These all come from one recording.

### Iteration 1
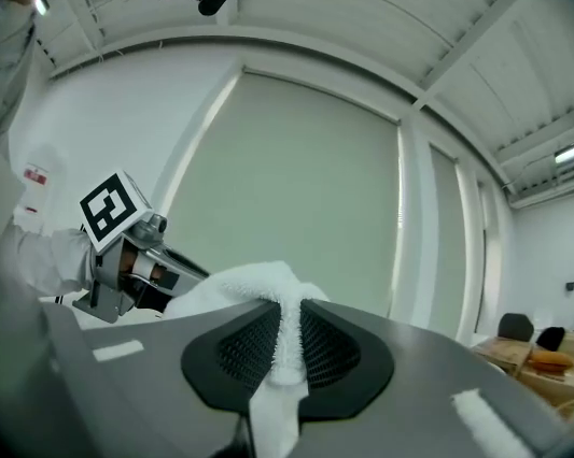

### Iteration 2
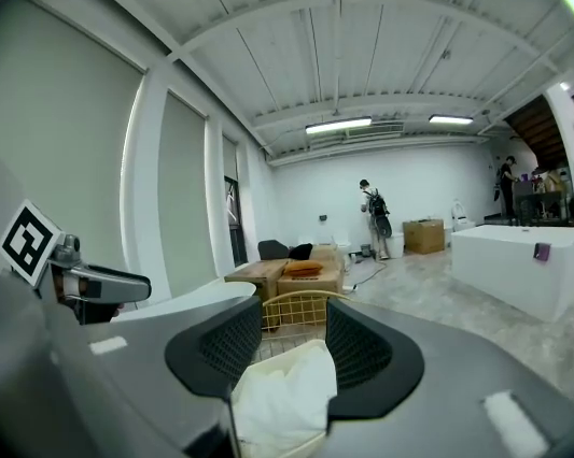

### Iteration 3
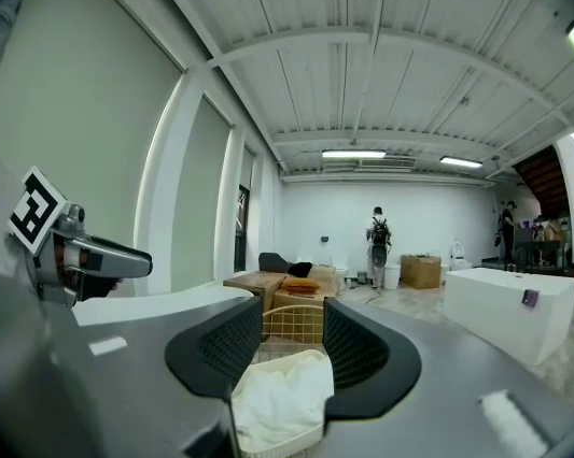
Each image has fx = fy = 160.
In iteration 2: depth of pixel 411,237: 2.863 metres
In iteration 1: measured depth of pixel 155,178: 0.675 metres
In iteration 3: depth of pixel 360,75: 1.301 metres
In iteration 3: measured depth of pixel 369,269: 3.100 metres
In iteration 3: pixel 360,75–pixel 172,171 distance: 2.198 metres
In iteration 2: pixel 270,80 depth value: 1.633 metres
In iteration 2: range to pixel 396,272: 2.134 metres
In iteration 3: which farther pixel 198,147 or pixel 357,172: pixel 357,172
